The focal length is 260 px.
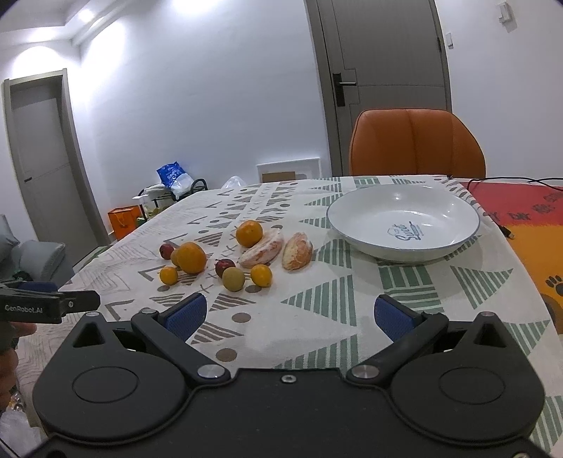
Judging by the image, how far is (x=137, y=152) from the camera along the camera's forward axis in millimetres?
2034

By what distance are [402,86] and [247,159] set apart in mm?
1222

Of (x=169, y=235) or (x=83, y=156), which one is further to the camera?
(x=83, y=156)

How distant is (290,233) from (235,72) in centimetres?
170.3

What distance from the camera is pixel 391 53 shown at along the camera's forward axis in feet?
4.343

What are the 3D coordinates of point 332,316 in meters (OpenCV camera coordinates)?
(0.039, 0.076, 0.229)

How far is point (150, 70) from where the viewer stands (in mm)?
1662

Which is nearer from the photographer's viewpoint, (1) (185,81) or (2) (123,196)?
(1) (185,81)

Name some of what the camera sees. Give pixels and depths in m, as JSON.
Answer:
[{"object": "shallow white ceramic bowl", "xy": [454, 208], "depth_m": 0.323}]

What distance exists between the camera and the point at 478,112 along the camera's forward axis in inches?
41.21

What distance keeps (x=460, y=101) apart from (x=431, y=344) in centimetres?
176.9

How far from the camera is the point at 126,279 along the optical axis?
1.100 feet

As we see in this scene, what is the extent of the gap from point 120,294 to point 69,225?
2.645 meters

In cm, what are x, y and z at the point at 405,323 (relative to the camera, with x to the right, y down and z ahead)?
(4.9, 3.7, 9.7)

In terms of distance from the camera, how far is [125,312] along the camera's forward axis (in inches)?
10.54

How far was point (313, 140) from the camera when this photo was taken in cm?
172.1

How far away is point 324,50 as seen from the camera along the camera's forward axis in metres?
1.415

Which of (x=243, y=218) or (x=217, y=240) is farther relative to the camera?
(x=243, y=218)
